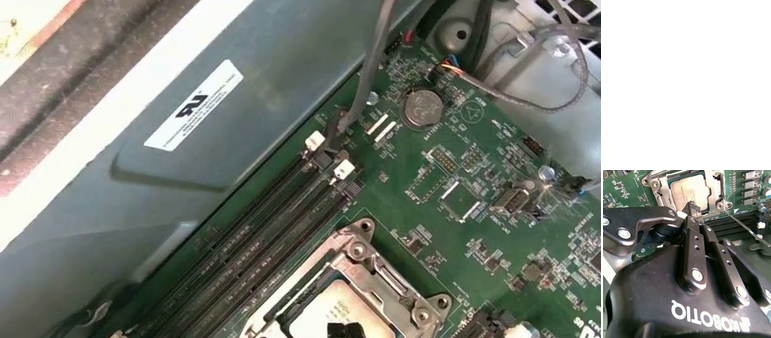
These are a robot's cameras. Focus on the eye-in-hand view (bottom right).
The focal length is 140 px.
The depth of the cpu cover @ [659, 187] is 6.3 in.
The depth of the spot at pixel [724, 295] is 2.7 in.
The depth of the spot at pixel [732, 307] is 2.6 in.
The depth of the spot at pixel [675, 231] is 4.1 in.
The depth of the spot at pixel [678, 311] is 2.0 in.
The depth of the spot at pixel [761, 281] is 3.5 in.
